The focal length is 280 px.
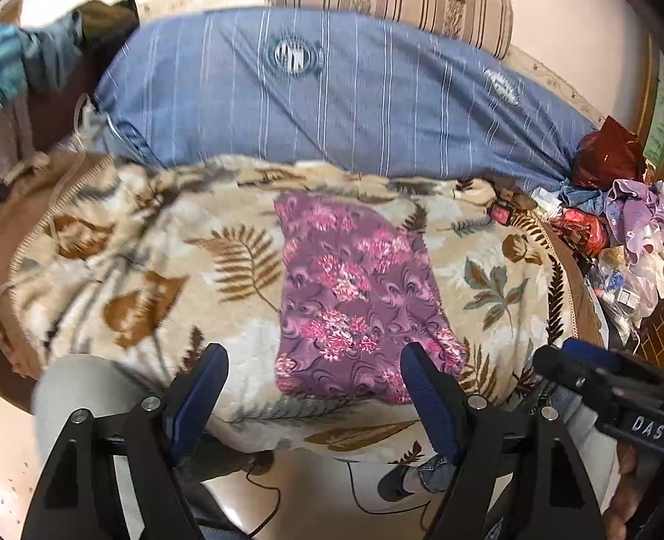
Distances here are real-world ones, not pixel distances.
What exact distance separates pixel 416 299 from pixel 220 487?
0.609 m

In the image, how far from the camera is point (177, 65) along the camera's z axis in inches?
17.88

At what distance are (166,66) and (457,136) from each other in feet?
2.465

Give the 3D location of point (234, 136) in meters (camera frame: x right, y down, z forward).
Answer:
(-0.218, -0.307, 0.552)

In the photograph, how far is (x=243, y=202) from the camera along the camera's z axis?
0.471 m

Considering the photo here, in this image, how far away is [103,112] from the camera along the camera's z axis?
0.480 metres

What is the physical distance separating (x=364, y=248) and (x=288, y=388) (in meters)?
0.189

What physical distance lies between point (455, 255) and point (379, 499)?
1.941 ft

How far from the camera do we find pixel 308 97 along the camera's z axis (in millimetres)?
539

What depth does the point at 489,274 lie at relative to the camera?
430 millimetres

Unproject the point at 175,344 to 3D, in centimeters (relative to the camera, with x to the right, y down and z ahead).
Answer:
(-18.5, 8.9, 28.2)

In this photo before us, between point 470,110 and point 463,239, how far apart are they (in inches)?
14.72

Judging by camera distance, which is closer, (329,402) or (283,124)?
(329,402)

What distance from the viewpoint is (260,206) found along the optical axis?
1.550 ft

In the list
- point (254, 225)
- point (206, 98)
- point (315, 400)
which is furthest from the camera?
point (206, 98)

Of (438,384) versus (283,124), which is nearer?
(438,384)

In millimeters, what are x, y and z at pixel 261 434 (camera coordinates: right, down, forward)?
(-91, 220, 314)

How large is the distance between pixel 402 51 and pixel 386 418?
74.1cm

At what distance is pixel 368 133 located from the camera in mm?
582

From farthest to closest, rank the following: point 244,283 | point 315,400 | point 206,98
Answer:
point 206,98, point 244,283, point 315,400

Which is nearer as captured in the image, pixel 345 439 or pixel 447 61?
pixel 345 439

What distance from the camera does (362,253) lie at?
33.7 centimetres

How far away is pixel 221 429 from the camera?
289 millimetres
